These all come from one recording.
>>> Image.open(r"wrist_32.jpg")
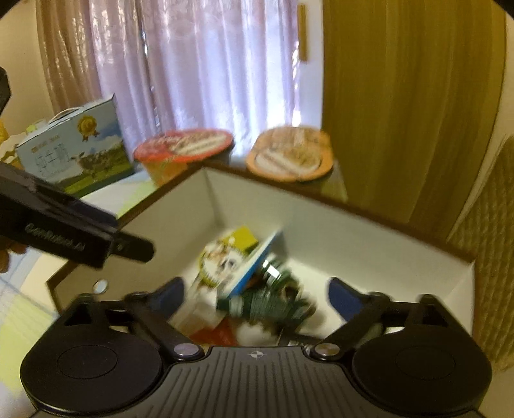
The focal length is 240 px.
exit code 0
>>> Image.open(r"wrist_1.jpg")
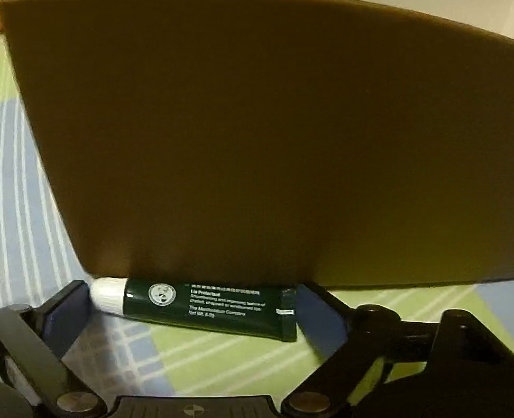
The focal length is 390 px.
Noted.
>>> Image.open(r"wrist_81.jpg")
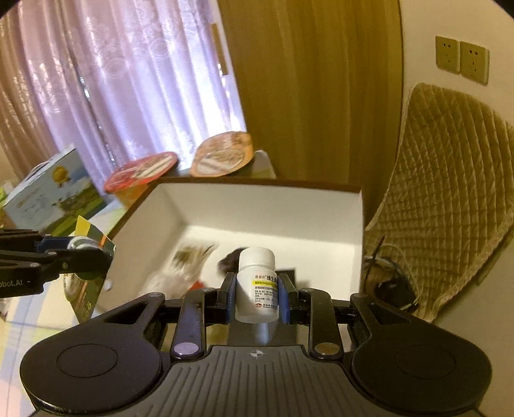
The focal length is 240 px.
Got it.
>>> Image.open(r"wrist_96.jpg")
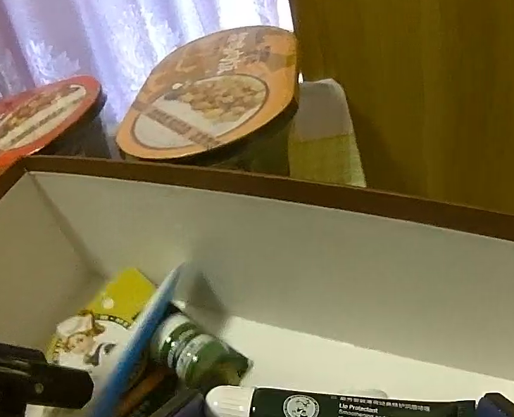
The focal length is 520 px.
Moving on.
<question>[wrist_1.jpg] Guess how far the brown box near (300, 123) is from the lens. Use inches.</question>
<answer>3.9 in</answer>
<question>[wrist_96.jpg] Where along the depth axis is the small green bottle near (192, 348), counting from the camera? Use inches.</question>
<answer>10.7 in</answer>
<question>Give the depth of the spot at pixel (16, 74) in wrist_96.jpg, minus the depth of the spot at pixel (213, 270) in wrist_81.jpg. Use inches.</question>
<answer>37.0 in</answer>
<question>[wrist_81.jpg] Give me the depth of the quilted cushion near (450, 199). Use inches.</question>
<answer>16.9 in</answer>
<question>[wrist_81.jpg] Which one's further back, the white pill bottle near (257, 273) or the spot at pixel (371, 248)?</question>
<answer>The spot at pixel (371, 248)</answer>
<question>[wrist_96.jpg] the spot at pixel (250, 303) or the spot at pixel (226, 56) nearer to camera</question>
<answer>The spot at pixel (250, 303)</answer>
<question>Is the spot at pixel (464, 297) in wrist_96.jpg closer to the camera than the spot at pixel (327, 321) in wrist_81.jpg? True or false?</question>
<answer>False</answer>
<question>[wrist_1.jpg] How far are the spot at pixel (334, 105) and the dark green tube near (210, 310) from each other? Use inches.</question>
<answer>3.6 in</answer>
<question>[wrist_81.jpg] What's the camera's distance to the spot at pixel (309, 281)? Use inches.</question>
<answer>12.9 in</answer>
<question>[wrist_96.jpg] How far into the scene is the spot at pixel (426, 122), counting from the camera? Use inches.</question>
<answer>22.4 in</answer>
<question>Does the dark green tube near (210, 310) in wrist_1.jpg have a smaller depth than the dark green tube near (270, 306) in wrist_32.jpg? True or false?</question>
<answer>True</answer>
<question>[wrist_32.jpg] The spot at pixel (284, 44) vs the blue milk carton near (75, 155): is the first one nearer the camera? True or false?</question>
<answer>False</answer>
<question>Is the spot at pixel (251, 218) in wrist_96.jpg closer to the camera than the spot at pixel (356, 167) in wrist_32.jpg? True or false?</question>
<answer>True</answer>
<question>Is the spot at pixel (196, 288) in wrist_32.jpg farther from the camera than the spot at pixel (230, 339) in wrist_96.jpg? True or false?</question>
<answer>False</answer>
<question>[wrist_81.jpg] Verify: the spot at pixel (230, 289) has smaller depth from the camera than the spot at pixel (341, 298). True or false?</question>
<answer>True</answer>
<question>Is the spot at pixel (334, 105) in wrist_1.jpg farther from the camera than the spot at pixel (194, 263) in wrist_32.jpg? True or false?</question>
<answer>False</answer>
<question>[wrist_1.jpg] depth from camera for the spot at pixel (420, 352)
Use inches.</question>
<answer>3.5 in</answer>
